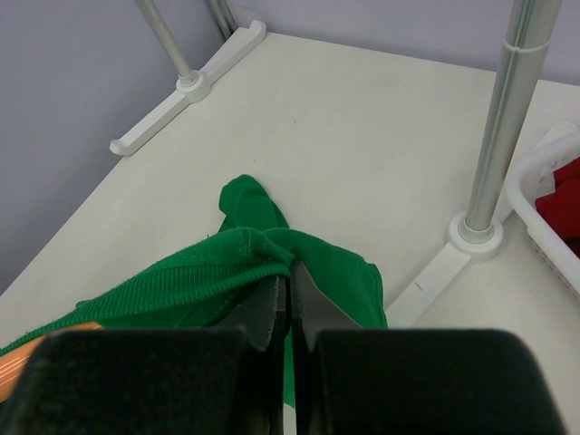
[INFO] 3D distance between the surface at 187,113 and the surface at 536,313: 606mm
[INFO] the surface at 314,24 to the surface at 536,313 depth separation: 279mm
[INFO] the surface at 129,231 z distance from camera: 550mm
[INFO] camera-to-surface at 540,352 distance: 340mm
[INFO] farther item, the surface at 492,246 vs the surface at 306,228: the surface at 306,228
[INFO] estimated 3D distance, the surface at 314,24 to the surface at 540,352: 600mm
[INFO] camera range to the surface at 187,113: 651mm
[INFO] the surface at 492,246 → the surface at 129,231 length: 499mm
